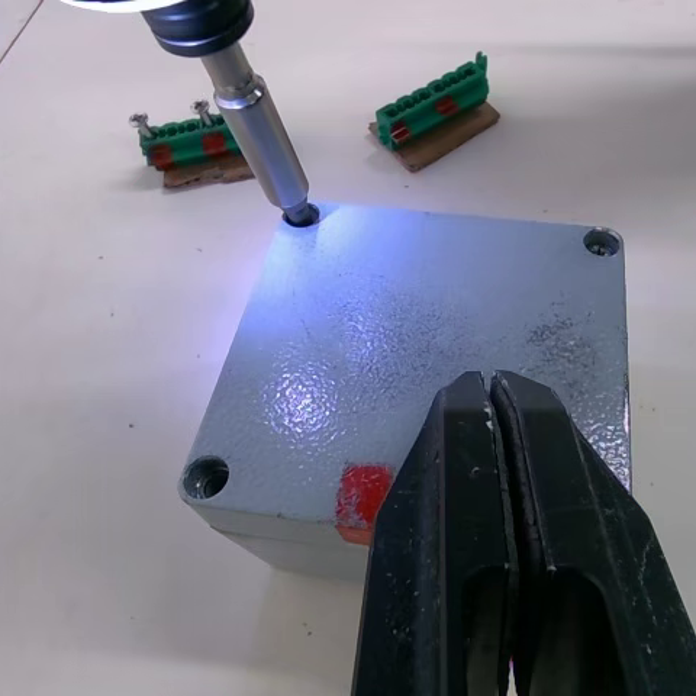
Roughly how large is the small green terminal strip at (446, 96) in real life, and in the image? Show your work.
Real span ≈ 4.4 cm
Edges: (379, 136), (486, 74)
Apparent span = √((486 - 379)² + (136 - 74)²) = 124 px
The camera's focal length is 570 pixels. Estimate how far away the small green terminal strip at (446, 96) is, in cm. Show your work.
Distance = focal length · real span / apparent span = 570 · 4.4 / 124 = 20.2 cm
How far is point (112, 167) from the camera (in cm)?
21.5
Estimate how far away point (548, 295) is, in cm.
11.7
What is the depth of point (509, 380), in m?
0.09
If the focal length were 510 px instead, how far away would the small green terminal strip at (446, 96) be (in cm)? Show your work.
Distance = focal length · real span / apparent span = 510 · 4.4 / 124 = 18.1 cm
